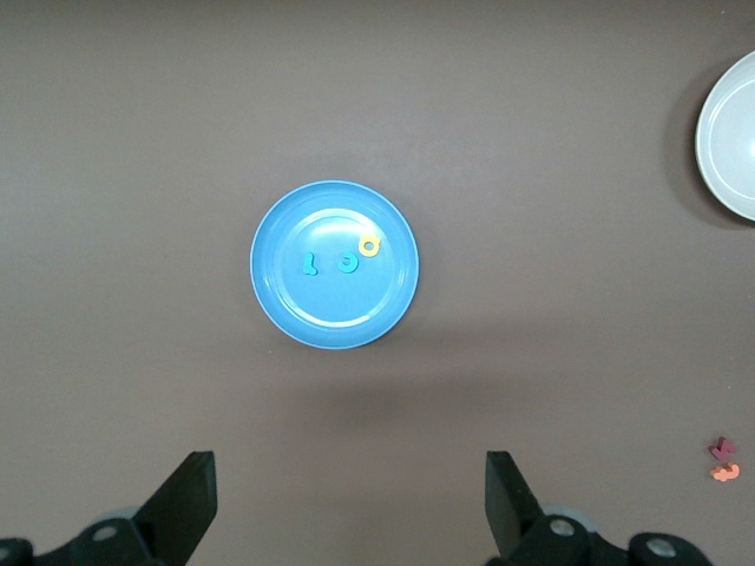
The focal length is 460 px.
**The blue plate located at x=334, y=262 is on the left or the right of the end effector?**
Left.

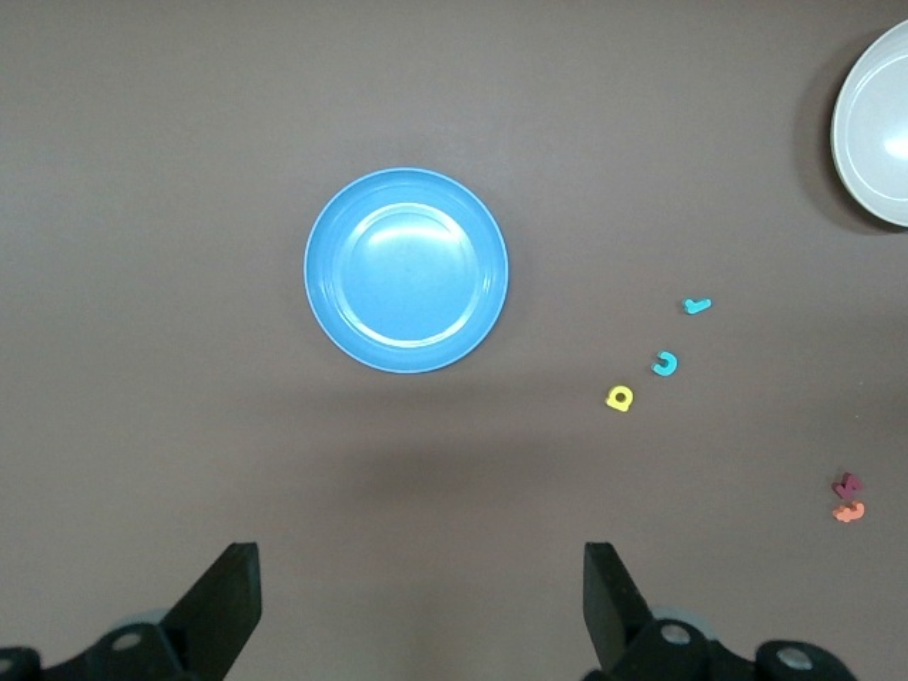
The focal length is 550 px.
**The blue plate located at x=405, y=263 is on the left or the right of the end effector?**
Left.

